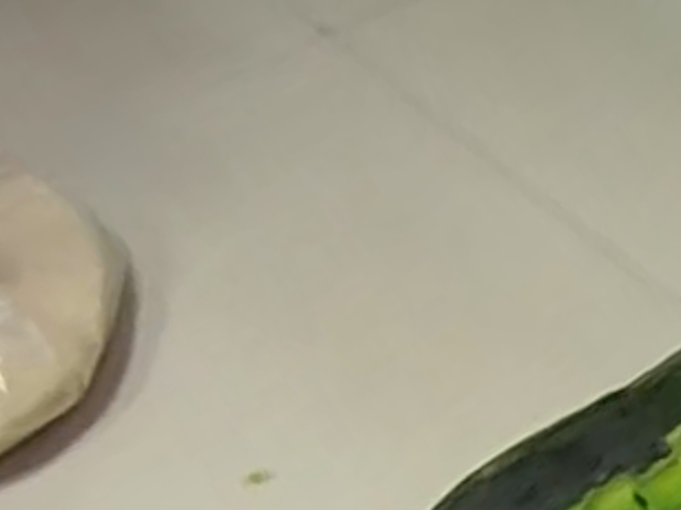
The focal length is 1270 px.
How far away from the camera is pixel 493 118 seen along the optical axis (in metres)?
1.626

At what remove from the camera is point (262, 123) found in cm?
161.4

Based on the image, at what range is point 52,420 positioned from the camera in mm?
1127

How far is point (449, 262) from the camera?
1.351 metres

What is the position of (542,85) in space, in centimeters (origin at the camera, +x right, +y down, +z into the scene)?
(26.2, -21.9, 162.7)

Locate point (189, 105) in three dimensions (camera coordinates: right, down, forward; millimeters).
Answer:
(-179, -182, 1604)

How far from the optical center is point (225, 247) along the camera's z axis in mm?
1335

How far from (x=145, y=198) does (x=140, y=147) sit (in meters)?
0.063

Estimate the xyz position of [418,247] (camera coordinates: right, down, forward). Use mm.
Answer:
(85, -8, 1354)

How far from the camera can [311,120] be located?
1.635 m

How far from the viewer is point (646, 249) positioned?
161.7 cm

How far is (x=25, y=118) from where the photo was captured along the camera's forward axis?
5.207 ft

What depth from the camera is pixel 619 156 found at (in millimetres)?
1541
